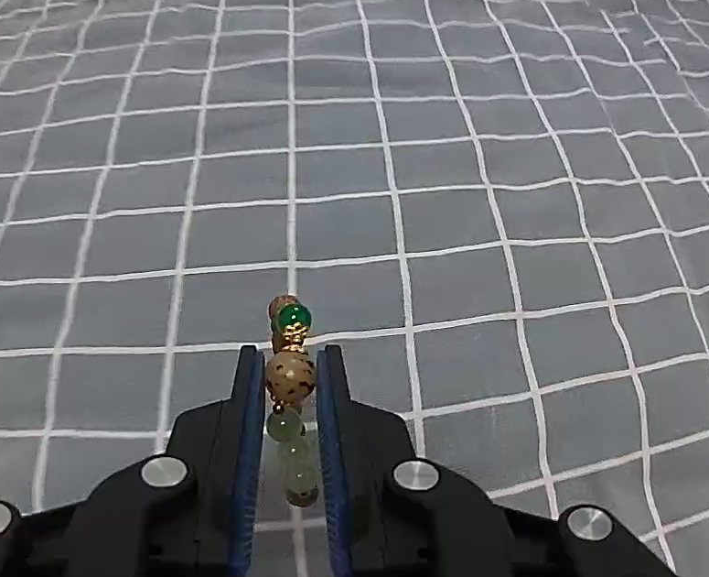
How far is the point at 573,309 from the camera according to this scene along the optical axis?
24.1cm

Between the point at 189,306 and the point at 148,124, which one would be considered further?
the point at 148,124

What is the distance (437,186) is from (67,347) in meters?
0.188

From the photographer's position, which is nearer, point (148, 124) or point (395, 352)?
point (395, 352)

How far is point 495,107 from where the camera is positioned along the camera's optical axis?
0.308 m

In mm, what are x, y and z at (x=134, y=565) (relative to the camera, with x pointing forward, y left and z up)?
(55, 24, -32)

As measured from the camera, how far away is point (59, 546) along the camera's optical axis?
0.061m

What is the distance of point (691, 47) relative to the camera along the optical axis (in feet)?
1.193

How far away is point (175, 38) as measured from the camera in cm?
32.6

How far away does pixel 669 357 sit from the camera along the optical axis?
229 mm

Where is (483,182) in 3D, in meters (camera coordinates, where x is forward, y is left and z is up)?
(0.277, -0.066, 0.052)

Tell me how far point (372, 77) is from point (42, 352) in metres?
0.234

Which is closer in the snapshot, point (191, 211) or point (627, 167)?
point (191, 211)

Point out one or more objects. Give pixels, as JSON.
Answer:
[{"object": "wooden bead bracelet", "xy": [288, 377]}]

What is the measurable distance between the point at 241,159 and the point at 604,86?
0.238 meters

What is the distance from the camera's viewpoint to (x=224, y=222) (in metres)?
0.254

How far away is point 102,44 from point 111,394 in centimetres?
24.4

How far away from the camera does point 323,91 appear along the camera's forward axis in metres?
0.306
